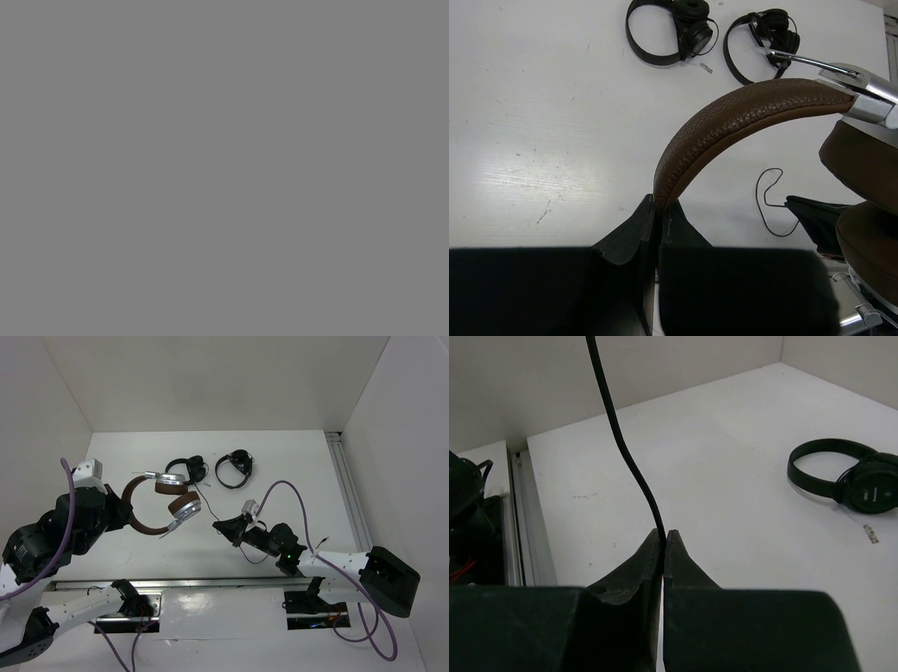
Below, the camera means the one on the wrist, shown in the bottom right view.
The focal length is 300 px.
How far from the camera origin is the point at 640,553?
0.110 m

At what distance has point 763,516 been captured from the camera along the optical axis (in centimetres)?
41.6

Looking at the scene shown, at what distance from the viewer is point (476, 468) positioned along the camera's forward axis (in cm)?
36.4

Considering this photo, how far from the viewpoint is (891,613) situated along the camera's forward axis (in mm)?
304

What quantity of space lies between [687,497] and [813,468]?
214mm

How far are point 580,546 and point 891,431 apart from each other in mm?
570

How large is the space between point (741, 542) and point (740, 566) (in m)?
0.036

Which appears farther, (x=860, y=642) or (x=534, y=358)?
(x=534, y=358)

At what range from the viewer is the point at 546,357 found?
1.861 ft

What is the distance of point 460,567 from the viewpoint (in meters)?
0.392

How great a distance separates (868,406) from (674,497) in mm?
466

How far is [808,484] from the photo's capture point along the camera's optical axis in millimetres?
422

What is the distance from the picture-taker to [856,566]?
346 millimetres

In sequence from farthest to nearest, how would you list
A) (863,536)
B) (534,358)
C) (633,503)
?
(534,358)
(633,503)
(863,536)

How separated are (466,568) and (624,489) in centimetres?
24.1

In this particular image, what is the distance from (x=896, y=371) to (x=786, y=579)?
50.0cm

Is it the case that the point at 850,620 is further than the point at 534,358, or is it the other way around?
the point at 534,358

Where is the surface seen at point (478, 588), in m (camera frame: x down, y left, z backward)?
(0.010, 0.023, -0.035)

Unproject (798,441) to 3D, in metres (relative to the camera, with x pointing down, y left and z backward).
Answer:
(-0.114, -0.228, -0.535)

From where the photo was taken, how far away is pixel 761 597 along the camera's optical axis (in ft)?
0.108

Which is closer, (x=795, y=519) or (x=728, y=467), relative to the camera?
(x=795, y=519)

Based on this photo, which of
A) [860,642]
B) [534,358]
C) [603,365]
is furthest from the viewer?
[603,365]

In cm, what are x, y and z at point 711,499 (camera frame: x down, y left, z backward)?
(-0.6, -5.8, -44.9)
